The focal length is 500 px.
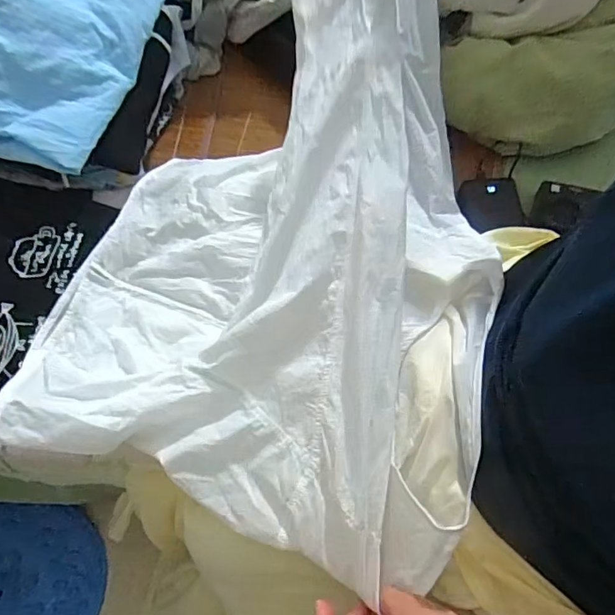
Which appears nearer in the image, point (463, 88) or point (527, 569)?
point (527, 569)

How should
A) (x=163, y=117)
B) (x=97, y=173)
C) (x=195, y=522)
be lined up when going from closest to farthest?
(x=195, y=522), (x=97, y=173), (x=163, y=117)

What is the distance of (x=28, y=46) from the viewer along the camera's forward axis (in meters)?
0.593

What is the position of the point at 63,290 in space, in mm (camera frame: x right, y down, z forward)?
(-262, -16, 567)

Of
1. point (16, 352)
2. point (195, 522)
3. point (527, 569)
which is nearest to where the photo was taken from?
point (527, 569)

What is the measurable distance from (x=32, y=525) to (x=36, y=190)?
0.590m

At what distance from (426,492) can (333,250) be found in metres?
0.221

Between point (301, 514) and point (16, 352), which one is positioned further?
point (16, 352)

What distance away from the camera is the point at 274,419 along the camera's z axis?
44.5 centimetres

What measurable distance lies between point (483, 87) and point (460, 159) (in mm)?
88

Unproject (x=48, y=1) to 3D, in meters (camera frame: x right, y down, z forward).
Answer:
(-0.283, -0.335, 0.605)

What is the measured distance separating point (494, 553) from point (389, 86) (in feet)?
1.306

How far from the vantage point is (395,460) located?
41.5 centimetres

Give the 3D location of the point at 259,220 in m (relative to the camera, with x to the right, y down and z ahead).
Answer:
(-0.051, -0.097, 0.585)

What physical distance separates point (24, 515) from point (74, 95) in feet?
2.256

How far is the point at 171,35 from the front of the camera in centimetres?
69.1

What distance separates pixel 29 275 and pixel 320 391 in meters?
0.368

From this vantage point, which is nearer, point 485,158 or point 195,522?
point 195,522

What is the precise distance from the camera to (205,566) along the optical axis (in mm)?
454

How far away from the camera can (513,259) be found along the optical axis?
580 millimetres

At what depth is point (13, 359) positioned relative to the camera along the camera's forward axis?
0.555 meters

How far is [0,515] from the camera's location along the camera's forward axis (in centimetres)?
84.1

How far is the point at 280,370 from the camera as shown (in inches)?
17.66
